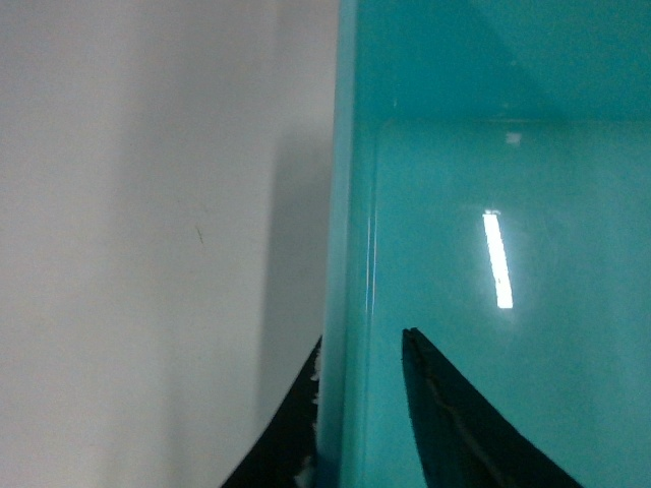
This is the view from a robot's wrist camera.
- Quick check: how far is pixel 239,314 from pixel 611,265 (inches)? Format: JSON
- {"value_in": 6.2}
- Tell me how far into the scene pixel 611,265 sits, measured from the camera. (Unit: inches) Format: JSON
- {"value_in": 6.7}
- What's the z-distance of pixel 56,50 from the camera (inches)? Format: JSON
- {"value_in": 9.0}
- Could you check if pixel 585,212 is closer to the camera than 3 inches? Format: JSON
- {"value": false}
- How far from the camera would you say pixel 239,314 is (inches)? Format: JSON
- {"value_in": 7.0}
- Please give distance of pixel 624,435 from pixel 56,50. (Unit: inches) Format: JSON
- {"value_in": 13.0}
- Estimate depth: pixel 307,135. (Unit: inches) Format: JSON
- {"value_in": 7.9}
